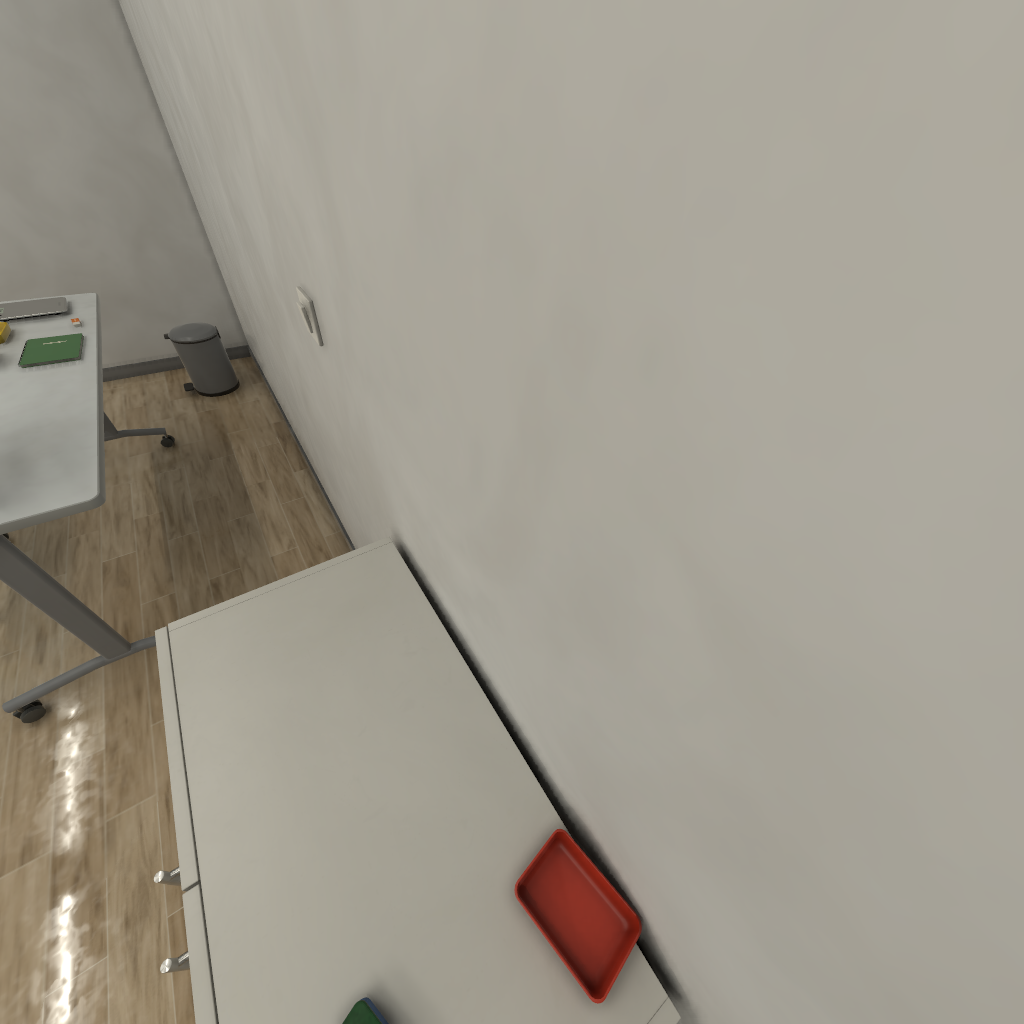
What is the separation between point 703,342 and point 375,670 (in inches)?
26.95

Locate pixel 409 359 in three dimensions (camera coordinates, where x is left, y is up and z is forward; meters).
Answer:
(0.115, 0.171, 0.470)

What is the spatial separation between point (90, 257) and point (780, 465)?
3543 millimetres

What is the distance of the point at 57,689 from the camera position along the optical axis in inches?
54.17

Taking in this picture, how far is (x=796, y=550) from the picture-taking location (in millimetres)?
176

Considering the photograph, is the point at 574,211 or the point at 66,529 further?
the point at 66,529

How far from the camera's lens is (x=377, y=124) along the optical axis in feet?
1.12

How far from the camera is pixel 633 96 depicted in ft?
0.55

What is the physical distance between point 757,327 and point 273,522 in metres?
2.16

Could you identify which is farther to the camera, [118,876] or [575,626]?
[118,876]

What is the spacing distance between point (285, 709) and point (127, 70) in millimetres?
3172

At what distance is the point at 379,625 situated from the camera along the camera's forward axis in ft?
2.46

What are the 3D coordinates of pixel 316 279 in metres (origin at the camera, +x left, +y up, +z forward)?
(0.323, 0.385, 0.693)

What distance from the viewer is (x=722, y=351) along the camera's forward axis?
17.3cm

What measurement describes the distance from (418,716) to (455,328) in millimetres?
561

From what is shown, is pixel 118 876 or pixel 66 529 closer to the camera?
pixel 118 876

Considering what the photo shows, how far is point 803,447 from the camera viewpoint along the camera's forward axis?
16.0cm

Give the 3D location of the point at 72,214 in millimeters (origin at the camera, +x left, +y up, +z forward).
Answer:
(2302, 1558, 2195)

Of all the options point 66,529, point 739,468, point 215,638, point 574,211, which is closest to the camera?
point 739,468

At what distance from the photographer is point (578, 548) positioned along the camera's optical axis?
1.042ft

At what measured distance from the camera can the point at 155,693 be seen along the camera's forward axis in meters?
1.39

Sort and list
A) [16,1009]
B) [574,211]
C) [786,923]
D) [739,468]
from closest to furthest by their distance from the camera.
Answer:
[739,468], [574,211], [786,923], [16,1009]

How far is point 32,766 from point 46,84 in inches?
113.63
